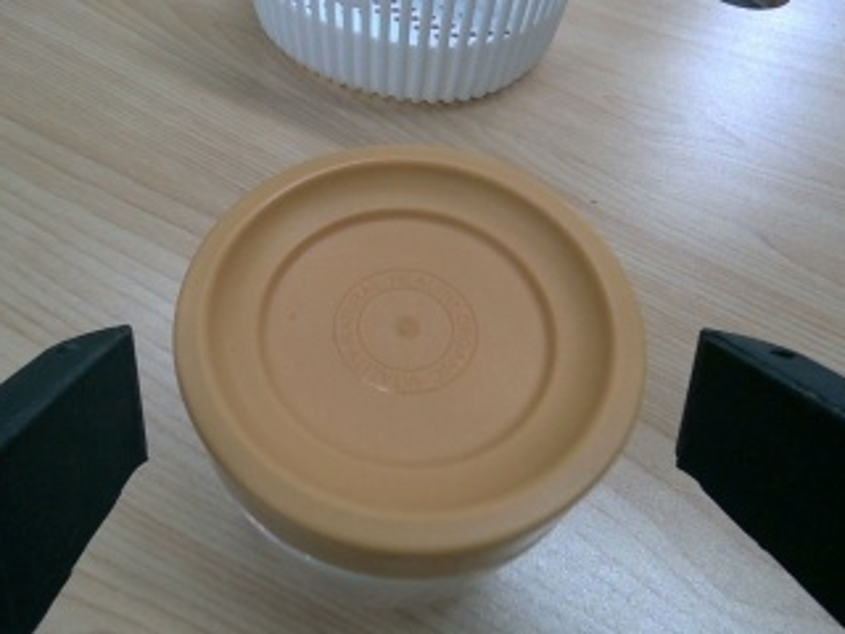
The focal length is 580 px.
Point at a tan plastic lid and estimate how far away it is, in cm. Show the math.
Location: (410, 360)
Edge pixels: (253, 190), (554, 516)
Span in pixels = √((554 − 253)² + (516 − 190)²) = 444 px
Physical span ≈ 7.7 cm
Depth = focal length × physical span / span in pixels = 580 × 7.7 / 444 = 10.1 cm
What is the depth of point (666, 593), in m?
0.153
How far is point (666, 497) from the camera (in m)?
0.166
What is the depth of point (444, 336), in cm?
10.1
